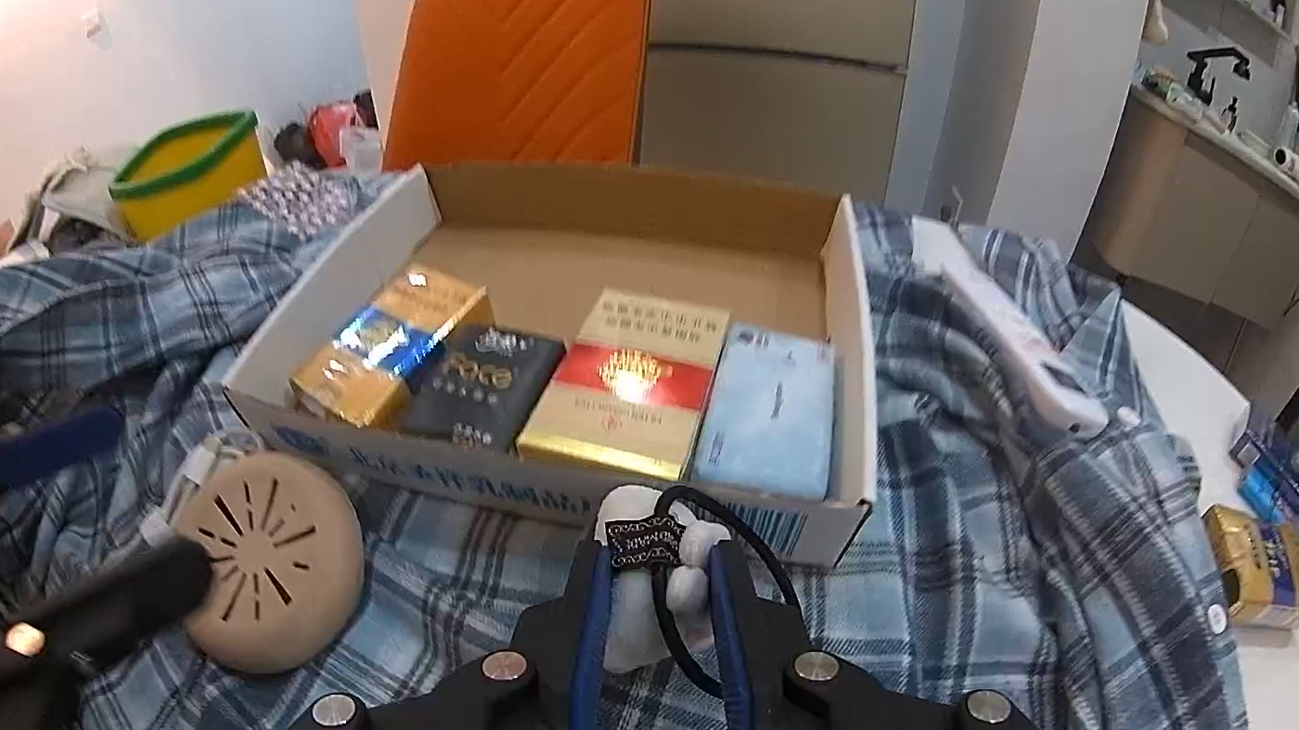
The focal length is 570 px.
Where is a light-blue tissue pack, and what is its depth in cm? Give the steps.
Location: (769, 417)
Opposite edges: (710, 401), (832, 422)
Apparent size = sqrt((832 - 710)**2 + (422 - 401)**2) = 124 px
Real size ~ 4.2 cm
Distance = focal length * real size / apparent size = 570 * 4.2 / 124 = 19.3 cm
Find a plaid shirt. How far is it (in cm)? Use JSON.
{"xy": [1032, 564], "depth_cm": 16.6}
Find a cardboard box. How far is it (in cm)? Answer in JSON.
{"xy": [537, 234], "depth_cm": 30.3}
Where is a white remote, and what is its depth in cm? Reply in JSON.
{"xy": [1058, 397], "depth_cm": 18.0}
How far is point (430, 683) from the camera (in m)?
0.148
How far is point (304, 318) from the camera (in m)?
0.222
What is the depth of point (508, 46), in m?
0.499
